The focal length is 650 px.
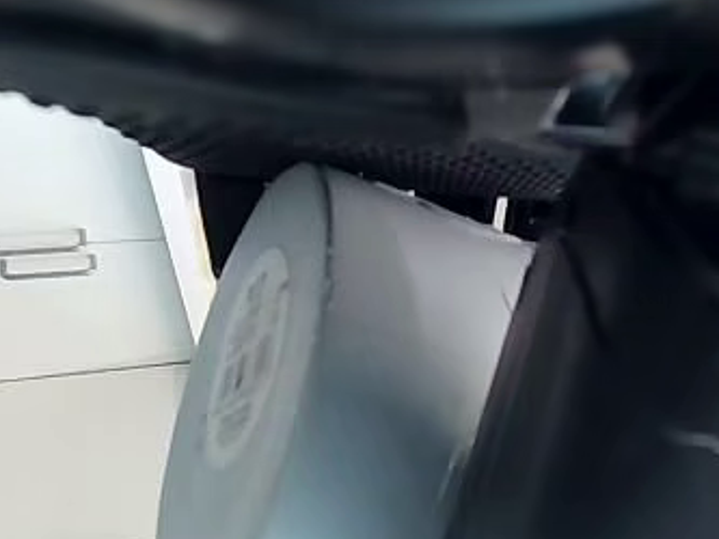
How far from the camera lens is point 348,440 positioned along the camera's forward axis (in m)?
0.08

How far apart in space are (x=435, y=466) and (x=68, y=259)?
1.15 m

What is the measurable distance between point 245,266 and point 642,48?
2.71 inches

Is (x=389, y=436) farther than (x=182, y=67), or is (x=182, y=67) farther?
(x=389, y=436)

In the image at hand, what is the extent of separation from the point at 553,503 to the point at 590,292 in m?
0.02

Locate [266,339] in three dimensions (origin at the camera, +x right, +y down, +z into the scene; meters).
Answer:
(-0.012, 0.009, 0.089)

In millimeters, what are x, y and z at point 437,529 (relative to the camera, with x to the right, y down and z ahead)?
(9, 32, 78)

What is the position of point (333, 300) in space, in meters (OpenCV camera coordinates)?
(-0.003, 0.004, 0.079)

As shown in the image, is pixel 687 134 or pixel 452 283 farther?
pixel 452 283

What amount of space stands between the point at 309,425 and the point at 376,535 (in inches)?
0.63

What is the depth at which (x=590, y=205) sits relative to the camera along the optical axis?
0.181 ft

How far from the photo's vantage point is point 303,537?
0.07 m

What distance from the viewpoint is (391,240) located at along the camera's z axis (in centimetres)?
8.6

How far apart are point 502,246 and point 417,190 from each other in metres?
0.01

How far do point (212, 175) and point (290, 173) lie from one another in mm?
21

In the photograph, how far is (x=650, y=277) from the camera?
0.05 meters

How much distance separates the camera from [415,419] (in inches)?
3.12

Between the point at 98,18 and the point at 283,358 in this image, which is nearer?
the point at 98,18

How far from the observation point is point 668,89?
5.2 cm

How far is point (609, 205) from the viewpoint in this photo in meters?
0.05

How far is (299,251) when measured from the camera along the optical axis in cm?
8.8
